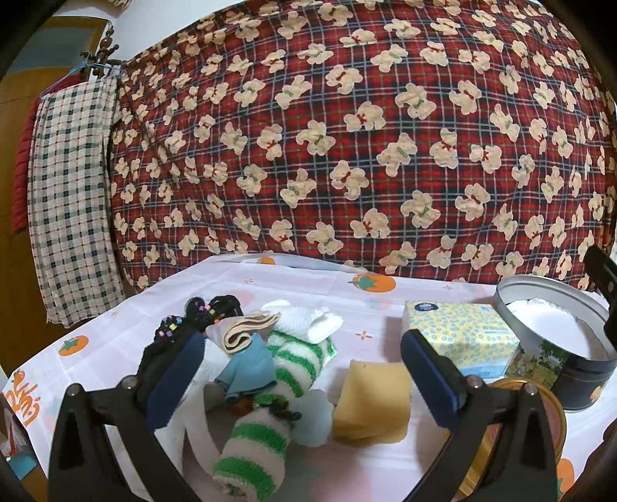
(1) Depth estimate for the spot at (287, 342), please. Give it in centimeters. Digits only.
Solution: 21.6
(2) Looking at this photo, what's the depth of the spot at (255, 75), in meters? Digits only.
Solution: 0.399
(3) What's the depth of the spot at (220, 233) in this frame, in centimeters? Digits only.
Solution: 60.5
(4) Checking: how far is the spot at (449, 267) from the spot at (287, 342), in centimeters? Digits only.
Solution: 38.8
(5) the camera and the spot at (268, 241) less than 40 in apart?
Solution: yes
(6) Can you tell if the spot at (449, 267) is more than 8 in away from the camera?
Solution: yes
